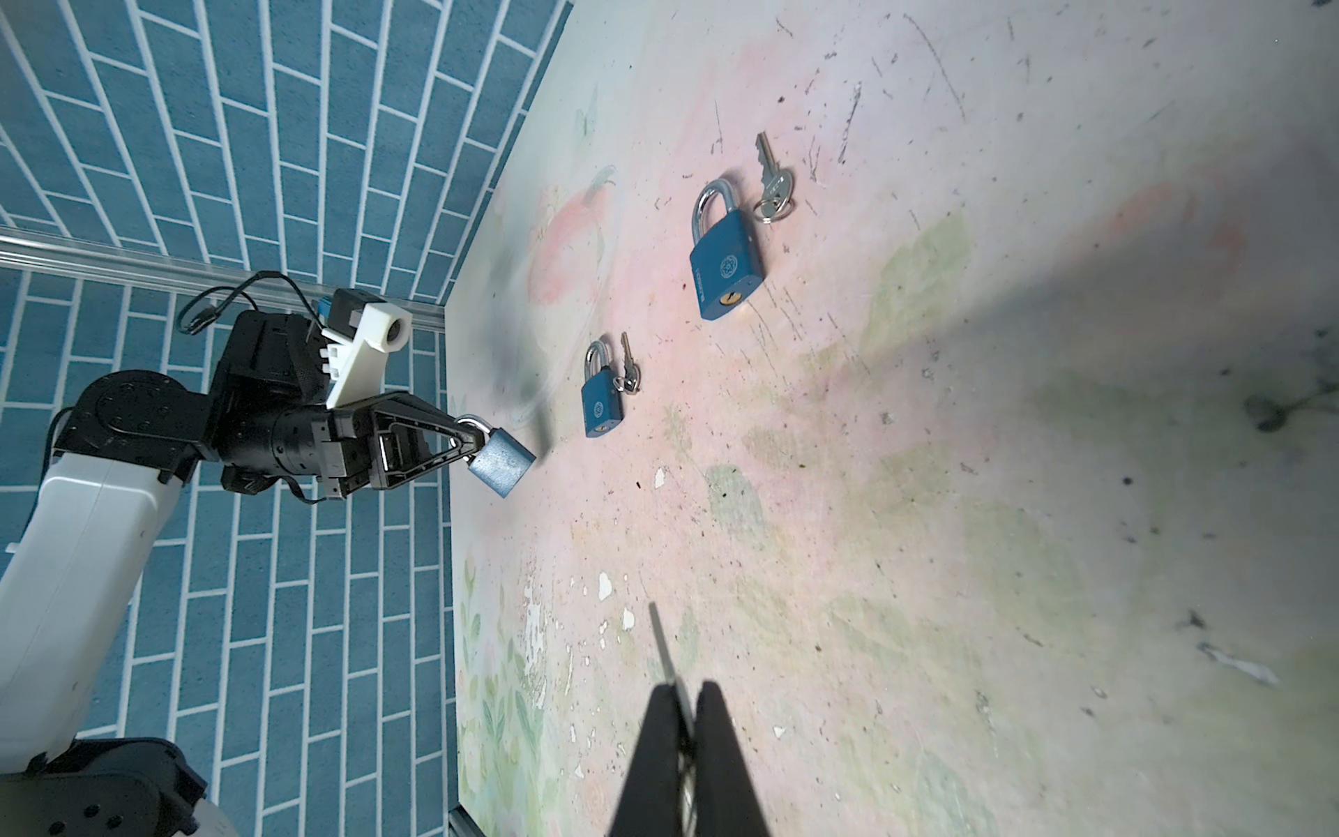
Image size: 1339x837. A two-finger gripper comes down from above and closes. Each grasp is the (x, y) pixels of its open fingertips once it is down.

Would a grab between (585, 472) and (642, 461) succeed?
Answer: No

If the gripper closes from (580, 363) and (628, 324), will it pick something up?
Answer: No

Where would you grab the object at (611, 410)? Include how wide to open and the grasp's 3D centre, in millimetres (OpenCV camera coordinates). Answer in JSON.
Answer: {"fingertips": [[596, 331], [613, 444]], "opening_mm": 84, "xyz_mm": [-55, -35, 340]}

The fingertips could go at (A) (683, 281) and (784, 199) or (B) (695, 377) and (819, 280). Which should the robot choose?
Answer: A

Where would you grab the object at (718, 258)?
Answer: [[696, 315], [759, 181]]

